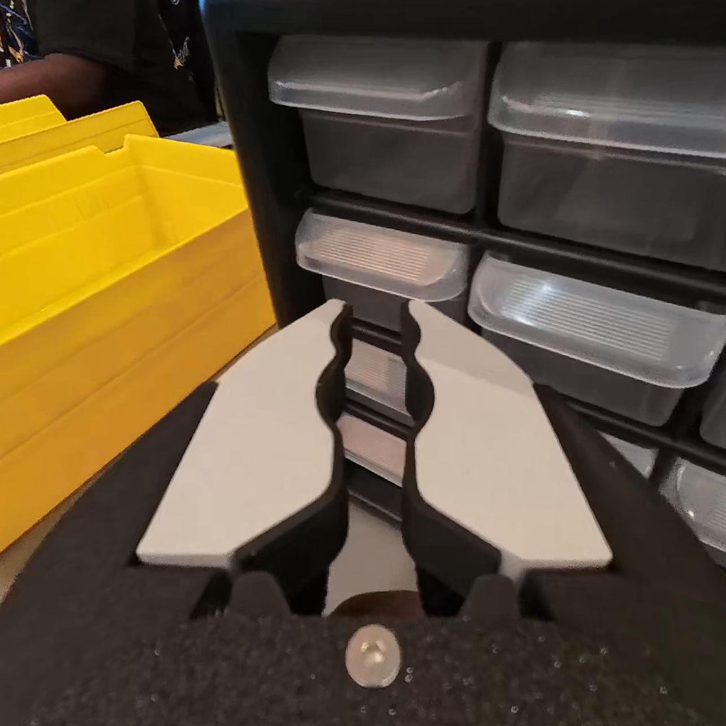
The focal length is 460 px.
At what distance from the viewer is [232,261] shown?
0.925ft

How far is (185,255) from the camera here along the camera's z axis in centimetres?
24.9

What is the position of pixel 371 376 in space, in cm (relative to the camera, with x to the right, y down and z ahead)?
(0.3, 0.5, 16.2)

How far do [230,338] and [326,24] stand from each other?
24.1 cm

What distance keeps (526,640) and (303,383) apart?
59mm

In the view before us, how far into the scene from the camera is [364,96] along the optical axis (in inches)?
3.82

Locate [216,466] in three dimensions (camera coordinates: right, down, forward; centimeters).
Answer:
(-2.4, 1.7, 7.8)

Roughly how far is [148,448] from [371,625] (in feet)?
0.162

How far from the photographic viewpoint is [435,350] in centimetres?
10.4

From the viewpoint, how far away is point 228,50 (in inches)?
4.26

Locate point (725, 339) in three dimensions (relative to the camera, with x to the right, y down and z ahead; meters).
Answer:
(0.075, -0.005, 0.091)

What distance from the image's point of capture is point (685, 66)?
2.75 inches

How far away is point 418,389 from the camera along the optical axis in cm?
10.3

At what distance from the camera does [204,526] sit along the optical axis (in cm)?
6.9

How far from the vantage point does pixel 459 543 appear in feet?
0.222
